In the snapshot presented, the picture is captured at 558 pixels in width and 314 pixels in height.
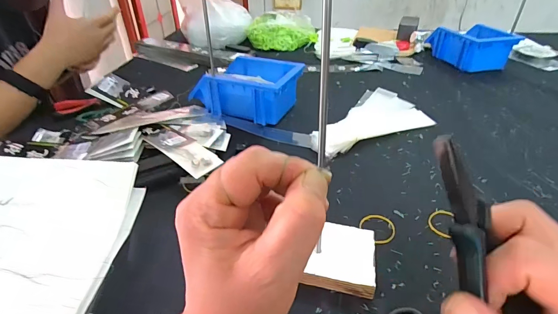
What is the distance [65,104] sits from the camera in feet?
2.06

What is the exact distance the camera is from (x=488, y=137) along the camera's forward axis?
0.54 m

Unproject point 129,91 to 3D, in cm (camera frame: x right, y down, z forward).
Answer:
(-28.3, -12.4, 60.7)

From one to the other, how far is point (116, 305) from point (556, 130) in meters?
0.69

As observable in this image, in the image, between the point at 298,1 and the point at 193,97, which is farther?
the point at 298,1

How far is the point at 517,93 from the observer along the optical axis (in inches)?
26.21

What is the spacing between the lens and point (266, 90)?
525mm

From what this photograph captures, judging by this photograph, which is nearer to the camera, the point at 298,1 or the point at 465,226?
the point at 465,226

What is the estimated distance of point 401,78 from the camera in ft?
2.43

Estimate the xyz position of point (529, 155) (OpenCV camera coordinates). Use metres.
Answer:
(0.388, -0.003, 0.497)

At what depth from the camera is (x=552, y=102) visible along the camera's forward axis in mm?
631

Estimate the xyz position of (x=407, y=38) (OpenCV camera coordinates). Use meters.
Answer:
(0.373, -0.344, 0.929)

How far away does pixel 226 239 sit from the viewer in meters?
0.14

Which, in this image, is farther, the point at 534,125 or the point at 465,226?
the point at 534,125

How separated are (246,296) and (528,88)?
2.612 ft

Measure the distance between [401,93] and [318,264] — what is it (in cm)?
48.8

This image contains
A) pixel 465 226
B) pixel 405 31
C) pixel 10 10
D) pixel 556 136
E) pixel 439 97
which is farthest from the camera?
pixel 405 31

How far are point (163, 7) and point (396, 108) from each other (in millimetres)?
2504

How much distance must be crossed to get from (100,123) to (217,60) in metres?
0.41

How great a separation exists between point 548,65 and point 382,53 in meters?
0.41

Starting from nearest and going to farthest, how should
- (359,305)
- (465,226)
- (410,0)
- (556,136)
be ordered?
1. (465,226)
2. (359,305)
3. (556,136)
4. (410,0)

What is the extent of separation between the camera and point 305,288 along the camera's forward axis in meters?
0.31

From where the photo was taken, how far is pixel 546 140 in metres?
0.52
